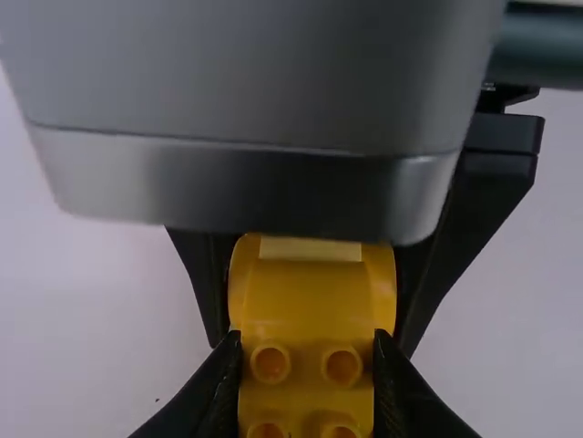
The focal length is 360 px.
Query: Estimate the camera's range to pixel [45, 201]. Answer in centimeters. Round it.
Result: Maybe 16 centimeters.
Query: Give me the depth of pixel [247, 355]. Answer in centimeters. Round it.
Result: Roughly 8 centimeters from the viewpoint.
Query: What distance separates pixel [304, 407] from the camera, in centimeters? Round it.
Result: It's about 8 centimeters away.
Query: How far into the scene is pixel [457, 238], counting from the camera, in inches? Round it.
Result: The depth is 4 inches.
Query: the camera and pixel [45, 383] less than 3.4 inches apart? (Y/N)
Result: N
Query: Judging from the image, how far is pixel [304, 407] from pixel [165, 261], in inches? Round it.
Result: The distance is about 4 inches.
